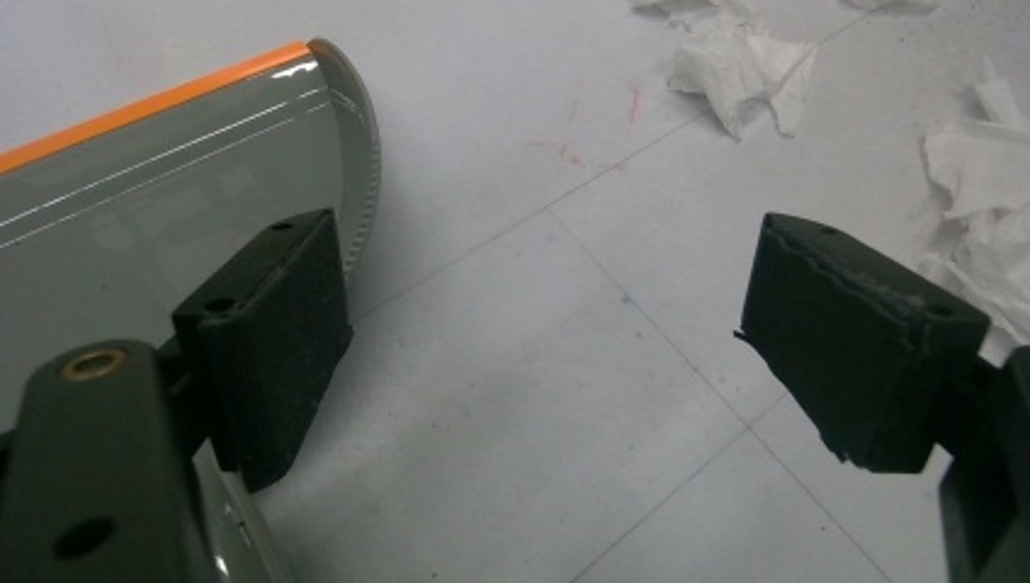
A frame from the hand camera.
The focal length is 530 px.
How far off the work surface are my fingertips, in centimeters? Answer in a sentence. The tips are 5.4 cm up.
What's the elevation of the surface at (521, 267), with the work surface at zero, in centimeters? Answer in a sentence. Its height is 0.0 cm.
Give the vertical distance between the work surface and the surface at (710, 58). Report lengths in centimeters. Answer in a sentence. Its height is 1.8 cm.
